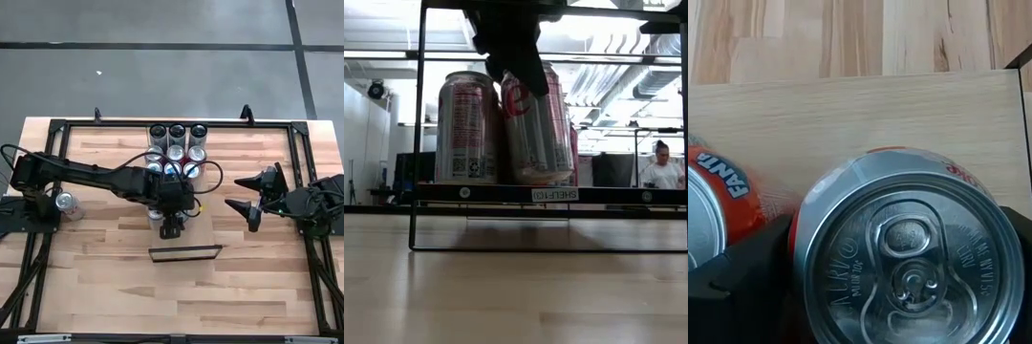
how far away is the spot at pixel x=811, y=37 from the camera in this shot
In centimetres, please. Number only.
=> 26.9
Quick one: depth of the spot at pixel x=753, y=278? In centimetres, please. Number only.
=> 6.1
is the camera less than 43 centimetres away from the pale wooden shelf located at x=848, y=124
=> Yes.
Tell me how far it is between the pale wooden shelf located at x=848, y=124 and the spot at pixel x=802, y=21. In centimetres, please. Number only.
=> 12.3
Is the spot at pixel x=726, y=168 farther from the camera than the spot at pixel x=982, y=80?
=> No.
